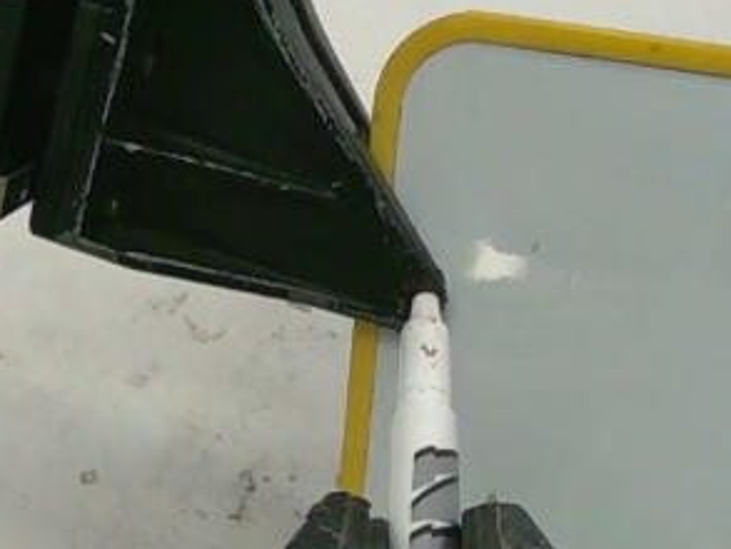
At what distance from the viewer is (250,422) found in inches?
16.58

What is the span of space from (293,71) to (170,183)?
35 mm

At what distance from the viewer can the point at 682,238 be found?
22.0cm

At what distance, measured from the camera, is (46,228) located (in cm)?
22.2

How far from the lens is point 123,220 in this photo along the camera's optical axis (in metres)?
0.23

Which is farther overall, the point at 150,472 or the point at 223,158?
the point at 150,472

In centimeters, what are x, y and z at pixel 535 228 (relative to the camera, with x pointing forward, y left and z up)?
(22.4, -3.5, 0.9)

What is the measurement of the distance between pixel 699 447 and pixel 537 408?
0.03 meters

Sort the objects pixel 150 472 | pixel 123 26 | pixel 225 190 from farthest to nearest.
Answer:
pixel 150 472
pixel 225 190
pixel 123 26

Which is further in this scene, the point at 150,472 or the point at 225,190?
the point at 150,472

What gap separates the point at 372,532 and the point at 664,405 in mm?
112

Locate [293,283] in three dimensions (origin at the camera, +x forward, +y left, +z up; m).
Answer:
(0.235, 0.015, -0.002)

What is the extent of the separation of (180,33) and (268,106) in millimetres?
21

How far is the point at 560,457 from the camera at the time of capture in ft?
0.70

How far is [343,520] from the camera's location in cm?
12.6

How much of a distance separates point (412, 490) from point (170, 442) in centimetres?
29.1

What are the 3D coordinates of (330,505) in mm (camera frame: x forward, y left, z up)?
(134, 4, -29)

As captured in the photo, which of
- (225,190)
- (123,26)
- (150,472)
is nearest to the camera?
(123,26)

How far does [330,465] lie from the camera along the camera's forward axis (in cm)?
40.4

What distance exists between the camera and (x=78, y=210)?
0.22 meters

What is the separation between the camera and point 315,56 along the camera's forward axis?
0.23 meters

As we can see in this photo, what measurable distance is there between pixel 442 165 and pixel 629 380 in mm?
59
